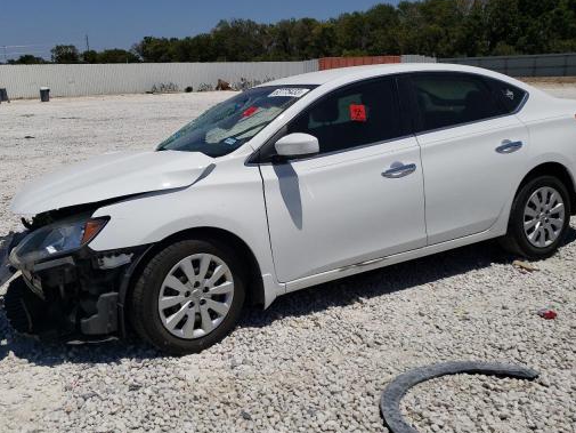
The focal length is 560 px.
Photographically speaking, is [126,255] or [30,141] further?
[30,141]

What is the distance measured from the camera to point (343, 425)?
2.96 metres

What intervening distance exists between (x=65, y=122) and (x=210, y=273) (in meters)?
19.1

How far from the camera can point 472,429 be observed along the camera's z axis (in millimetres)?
2865

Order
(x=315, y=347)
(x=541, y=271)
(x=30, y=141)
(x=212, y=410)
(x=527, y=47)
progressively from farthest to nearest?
1. (x=527, y=47)
2. (x=30, y=141)
3. (x=541, y=271)
4. (x=315, y=347)
5. (x=212, y=410)

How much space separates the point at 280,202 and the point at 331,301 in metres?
1.08

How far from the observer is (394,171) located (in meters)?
4.18

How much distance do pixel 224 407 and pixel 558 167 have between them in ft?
11.9

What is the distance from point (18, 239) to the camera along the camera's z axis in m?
4.14

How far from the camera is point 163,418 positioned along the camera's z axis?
10.1 ft

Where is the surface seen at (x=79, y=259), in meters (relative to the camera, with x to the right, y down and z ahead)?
(-1.26, 0.26, 3.41)

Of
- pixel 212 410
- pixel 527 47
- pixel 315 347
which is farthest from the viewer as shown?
pixel 527 47

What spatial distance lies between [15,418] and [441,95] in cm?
380

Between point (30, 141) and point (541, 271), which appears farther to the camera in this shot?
point (30, 141)

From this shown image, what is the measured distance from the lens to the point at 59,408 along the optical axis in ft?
10.5

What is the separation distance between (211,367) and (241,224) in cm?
92

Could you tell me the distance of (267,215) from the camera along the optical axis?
3.79 meters

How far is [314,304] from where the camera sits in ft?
14.5

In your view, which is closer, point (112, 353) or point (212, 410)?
point (212, 410)

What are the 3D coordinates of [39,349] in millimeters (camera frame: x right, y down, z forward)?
(-1704, 906, 3883)

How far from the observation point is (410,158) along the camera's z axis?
4.25m

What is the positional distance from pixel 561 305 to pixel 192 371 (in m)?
2.73

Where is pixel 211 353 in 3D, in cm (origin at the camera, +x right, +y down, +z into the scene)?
(-50, 90, 373)
